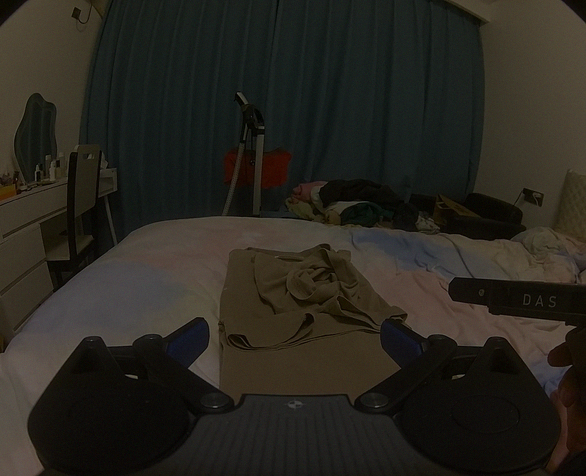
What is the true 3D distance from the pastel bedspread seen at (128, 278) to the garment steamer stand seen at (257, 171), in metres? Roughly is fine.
0.9

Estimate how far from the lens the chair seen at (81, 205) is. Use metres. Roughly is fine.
1.0

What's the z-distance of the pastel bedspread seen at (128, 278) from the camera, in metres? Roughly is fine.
0.4

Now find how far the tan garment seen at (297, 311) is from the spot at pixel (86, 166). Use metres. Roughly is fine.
1.3

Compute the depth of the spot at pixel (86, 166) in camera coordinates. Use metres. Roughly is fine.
1.0

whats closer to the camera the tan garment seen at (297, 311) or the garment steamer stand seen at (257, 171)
tan garment

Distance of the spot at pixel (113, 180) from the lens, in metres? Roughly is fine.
1.5

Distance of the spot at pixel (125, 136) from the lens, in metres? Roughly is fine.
1.5

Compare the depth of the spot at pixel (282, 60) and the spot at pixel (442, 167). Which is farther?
spot at pixel (442, 167)

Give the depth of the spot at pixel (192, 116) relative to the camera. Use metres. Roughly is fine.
1.5

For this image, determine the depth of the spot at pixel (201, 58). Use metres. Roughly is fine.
1.4

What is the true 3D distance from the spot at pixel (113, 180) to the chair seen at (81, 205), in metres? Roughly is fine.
0.6

